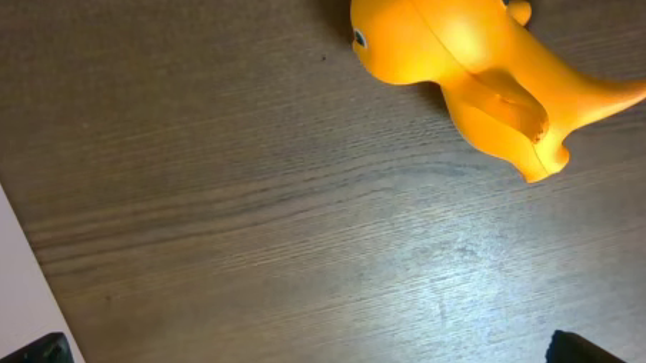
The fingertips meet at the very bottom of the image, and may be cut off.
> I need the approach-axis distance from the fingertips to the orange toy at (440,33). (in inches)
Roughly 5.5 inches.
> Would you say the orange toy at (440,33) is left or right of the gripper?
I'm going with right.
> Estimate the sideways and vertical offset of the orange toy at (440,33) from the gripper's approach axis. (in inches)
Shift 2.4 inches to the right and 2.0 inches up.
